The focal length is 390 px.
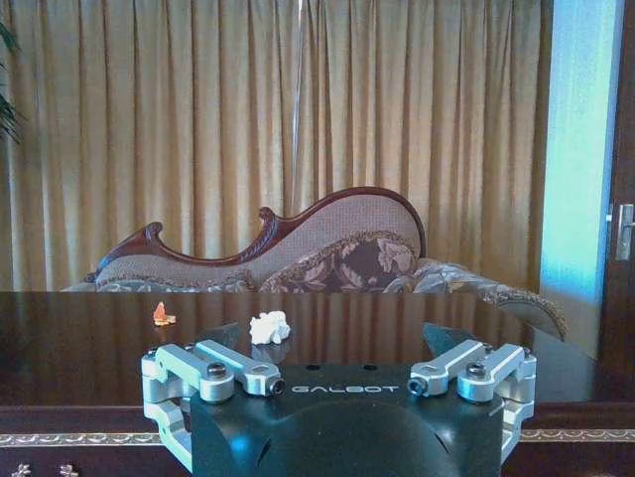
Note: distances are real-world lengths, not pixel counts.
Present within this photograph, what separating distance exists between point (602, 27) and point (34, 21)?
2983mm

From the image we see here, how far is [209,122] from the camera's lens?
236.4cm

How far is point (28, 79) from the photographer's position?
228.5 centimetres

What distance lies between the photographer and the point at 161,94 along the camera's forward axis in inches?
92.17

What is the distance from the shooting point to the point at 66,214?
2381 mm

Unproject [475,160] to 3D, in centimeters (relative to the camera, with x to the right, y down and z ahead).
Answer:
(103.8, -51.7, 246.1)

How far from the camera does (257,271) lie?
1.895 meters

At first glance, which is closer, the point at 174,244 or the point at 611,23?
the point at 611,23

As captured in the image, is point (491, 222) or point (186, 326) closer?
point (186, 326)

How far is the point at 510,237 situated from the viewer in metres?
2.512

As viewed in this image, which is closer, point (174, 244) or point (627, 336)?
point (627, 336)

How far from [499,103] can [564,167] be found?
2.390 ft

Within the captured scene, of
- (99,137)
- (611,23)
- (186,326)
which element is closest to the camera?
(186,326)

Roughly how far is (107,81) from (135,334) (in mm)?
2321

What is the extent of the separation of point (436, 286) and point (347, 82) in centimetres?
168.7

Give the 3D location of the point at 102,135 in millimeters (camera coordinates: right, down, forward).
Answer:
(-1282, -646, 2345)

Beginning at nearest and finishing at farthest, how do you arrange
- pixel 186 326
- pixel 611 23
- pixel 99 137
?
pixel 186 326 < pixel 611 23 < pixel 99 137

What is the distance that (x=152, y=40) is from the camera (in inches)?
91.02

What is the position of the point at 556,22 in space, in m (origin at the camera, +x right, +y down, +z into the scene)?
(1.278, -1.153, 2.017)

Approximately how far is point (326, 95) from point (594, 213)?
1.568 metres

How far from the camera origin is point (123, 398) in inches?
14.28

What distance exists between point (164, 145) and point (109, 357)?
215.2 cm

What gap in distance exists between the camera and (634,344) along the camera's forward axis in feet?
5.354
